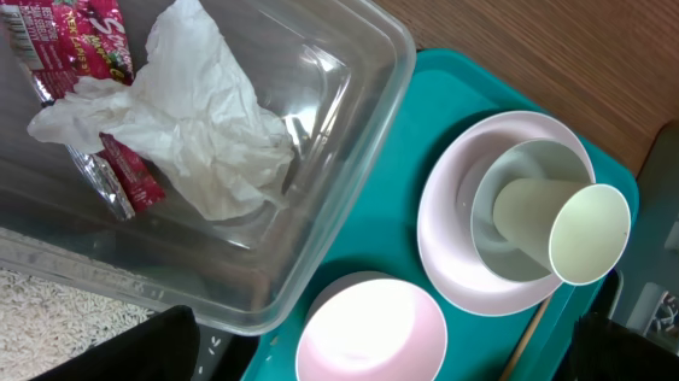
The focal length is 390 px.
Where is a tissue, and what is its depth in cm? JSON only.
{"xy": [186, 116], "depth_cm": 23.9}
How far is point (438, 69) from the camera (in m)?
0.322
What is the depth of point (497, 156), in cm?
34.0
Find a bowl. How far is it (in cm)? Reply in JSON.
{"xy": [374, 338], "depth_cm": 33.7}
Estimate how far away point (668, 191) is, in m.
0.394
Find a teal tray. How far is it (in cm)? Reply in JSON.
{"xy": [456, 93], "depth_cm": 33.3}
